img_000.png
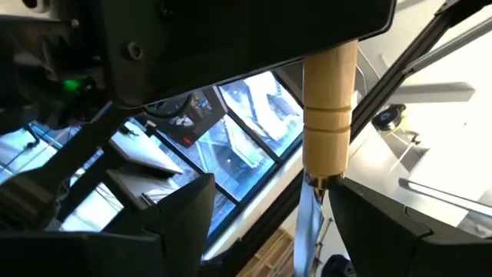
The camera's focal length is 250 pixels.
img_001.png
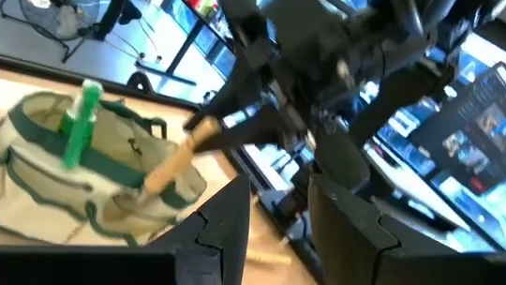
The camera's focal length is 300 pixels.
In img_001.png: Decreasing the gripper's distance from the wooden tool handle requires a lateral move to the left.
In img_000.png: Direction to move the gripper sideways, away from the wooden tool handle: left.
